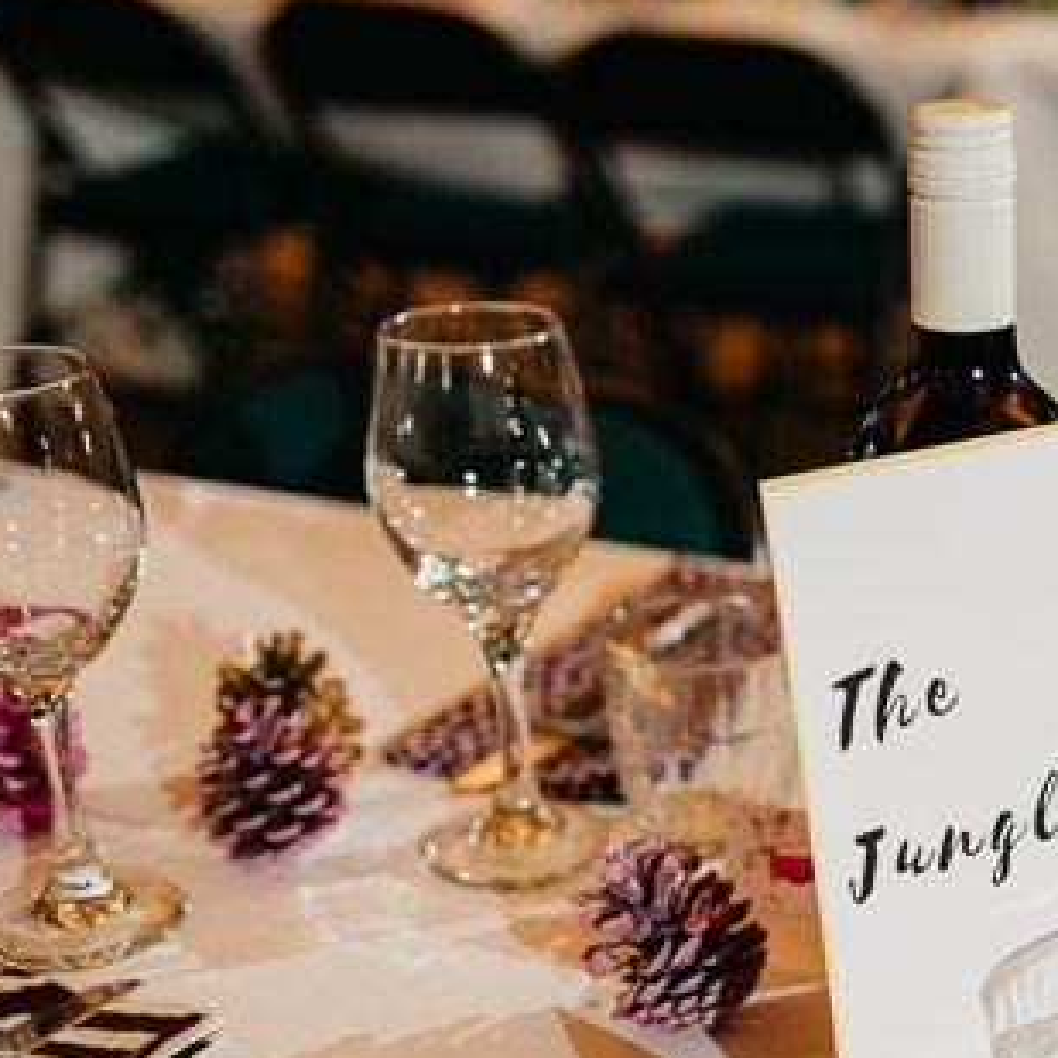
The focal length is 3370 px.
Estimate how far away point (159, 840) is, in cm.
125.9
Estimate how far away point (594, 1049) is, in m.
1.10
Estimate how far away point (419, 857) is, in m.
1.23
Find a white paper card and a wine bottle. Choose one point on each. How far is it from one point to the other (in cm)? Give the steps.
White paper card: pixel (1001, 765), depth ≈ 101.6 cm
Wine bottle: pixel (956, 292), depth ≈ 101.0 cm
Offset in the image plane ≈ 14.2 cm
Depth offset = 101.6 − 101.0 = 0.6 cm
Distance = √(offset in the image plane² + depth offset²) = √(14.2² + 0.6²) = 14.2 cm
